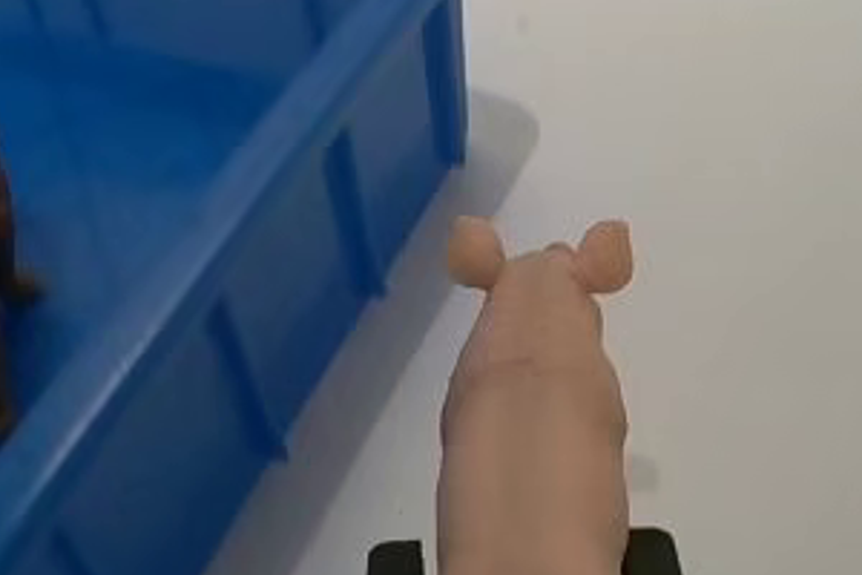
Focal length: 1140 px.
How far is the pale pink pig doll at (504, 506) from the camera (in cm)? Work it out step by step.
True span ≈ 2.7 cm
Opposite edges: (435, 504), (627, 512)
Span in pixels = √((627 − 435)² + (512 − 504)²) = 192 px
Distance from the camera = focal length × true span / span in pixels = 1140 × 2.7 / 192 = 16.0 cm
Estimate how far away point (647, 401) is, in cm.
24.3
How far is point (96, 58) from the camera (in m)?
0.325
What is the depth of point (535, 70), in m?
0.318
